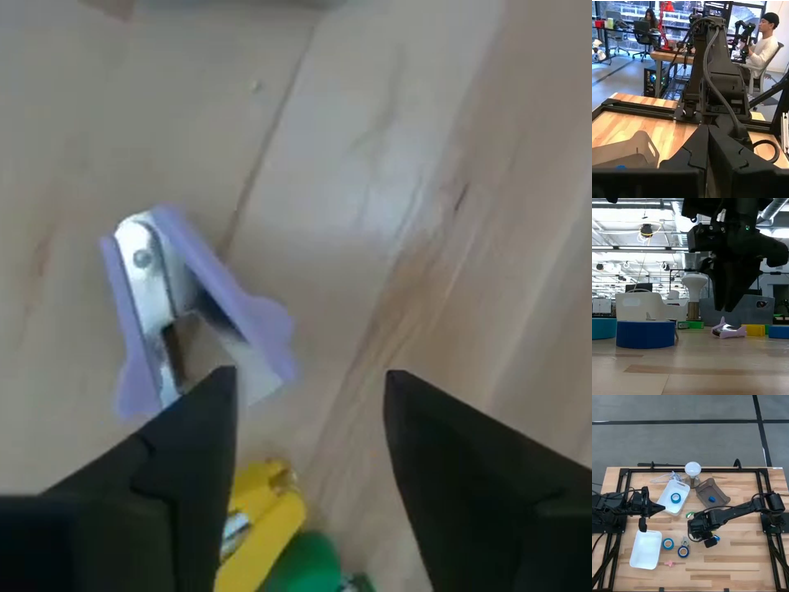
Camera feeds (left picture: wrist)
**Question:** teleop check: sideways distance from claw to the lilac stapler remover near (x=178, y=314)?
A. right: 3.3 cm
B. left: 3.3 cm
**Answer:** B

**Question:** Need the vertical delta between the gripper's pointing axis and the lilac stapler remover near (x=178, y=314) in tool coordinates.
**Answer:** up: 0.3 cm

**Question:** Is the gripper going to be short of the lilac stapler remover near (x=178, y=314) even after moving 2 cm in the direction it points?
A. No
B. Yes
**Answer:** B

